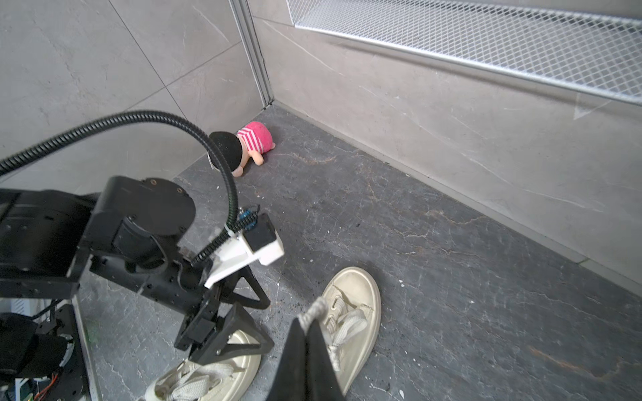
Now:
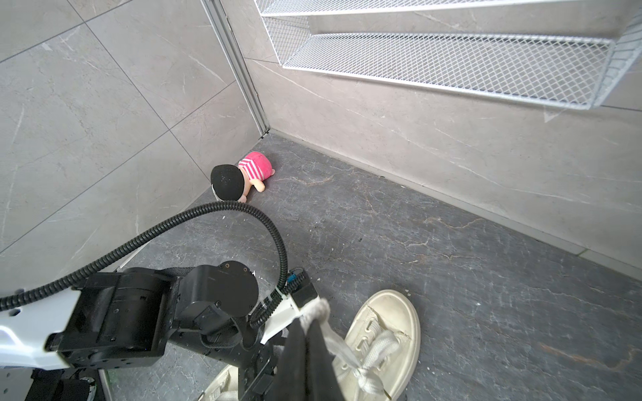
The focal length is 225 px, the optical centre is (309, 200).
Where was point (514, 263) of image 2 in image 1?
[513, 265]
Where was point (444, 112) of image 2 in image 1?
[464, 98]
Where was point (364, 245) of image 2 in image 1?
[361, 231]
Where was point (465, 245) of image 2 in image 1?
[465, 242]
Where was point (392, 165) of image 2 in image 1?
[399, 151]
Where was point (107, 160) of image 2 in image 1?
[96, 111]
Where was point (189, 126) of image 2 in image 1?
[187, 86]
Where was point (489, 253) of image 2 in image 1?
[488, 252]
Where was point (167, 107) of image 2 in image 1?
[164, 61]
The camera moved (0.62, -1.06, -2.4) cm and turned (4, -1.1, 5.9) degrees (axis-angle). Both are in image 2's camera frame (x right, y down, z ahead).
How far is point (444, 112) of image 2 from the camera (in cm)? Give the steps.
In image 1: (464, 98)
Lens distortion: small
Corrected for the turn = (464, 98) rotated by (-4, 1.1, -5.9) degrees = (455, 100)
Disparity in y = 100 - 112 = -12 px
Pixels from centre = 100 - 200 = -100 px
Depth = (focal length × move down - pixels from centre × move ahead) / disparity = (225 × (-1.06) - (-100) × (-2.4)) / (-12) = (-238.5 - 240) / (-12) = -478.5 / (-12) = 39.9 cm
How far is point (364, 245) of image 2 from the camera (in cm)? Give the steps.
In image 1: (361, 231)
Lens distortion: small
Corrected for the turn = (361, 231) rotated by (-4, 1.1, -5.9) degrees = (370, 241)
Disparity in x = 370 - 364 = 6 px, too small to triangulate
Estimated depth ≈ 48.8 cm
